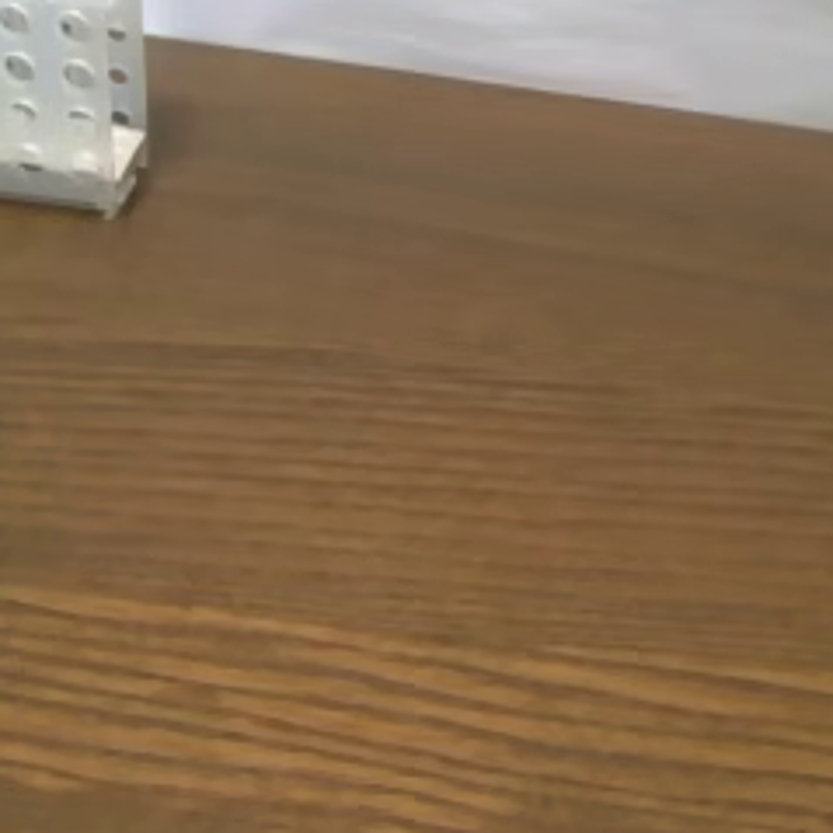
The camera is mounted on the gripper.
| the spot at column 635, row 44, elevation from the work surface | 3.2 cm |
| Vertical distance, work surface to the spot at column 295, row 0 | 2.9 cm |
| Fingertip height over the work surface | 17.0 cm |
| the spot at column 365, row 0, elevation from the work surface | 3.4 cm |
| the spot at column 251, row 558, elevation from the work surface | 0.0 cm |
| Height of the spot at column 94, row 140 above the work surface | 3.1 cm |
